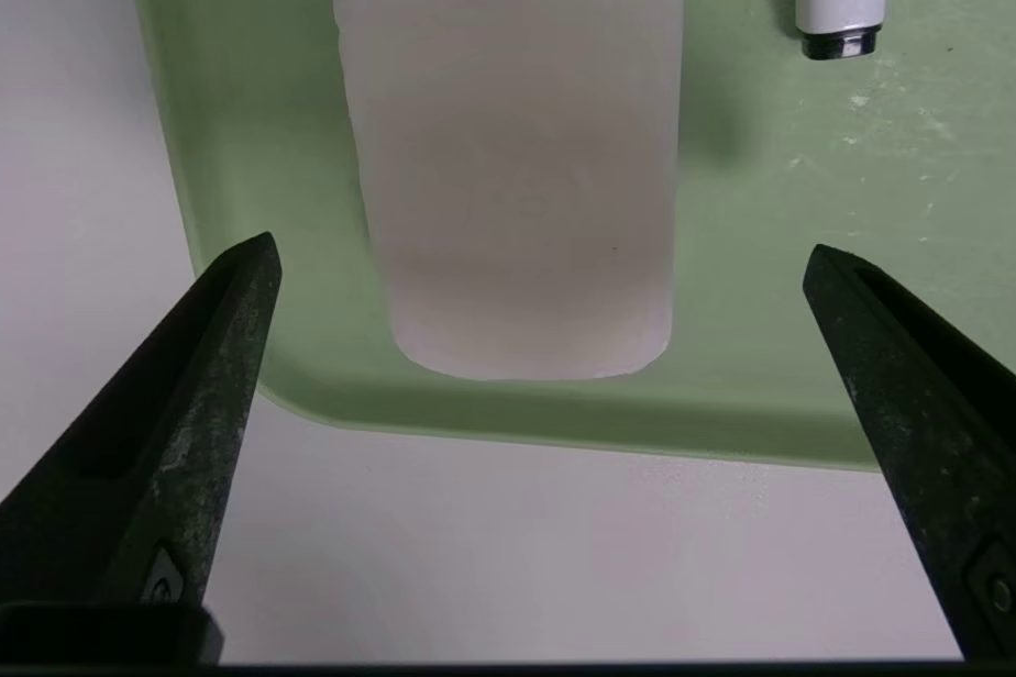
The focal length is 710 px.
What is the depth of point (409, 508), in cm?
21.7
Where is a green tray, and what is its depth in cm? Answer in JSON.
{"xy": [973, 156], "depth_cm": 14.4}
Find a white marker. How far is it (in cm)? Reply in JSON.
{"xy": [846, 19], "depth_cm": 12.1}
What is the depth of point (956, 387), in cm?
8.8
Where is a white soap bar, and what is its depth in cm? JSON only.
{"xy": [514, 41], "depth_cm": 11.9}
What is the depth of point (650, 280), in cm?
13.7
